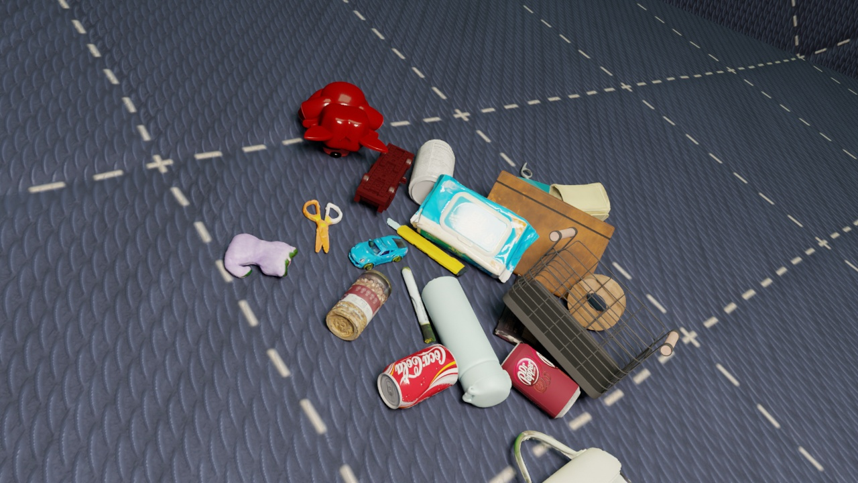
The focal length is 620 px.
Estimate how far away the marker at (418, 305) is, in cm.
98.4
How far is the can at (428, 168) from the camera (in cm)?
118.9
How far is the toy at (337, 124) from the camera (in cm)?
117.1
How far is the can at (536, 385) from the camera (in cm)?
92.2
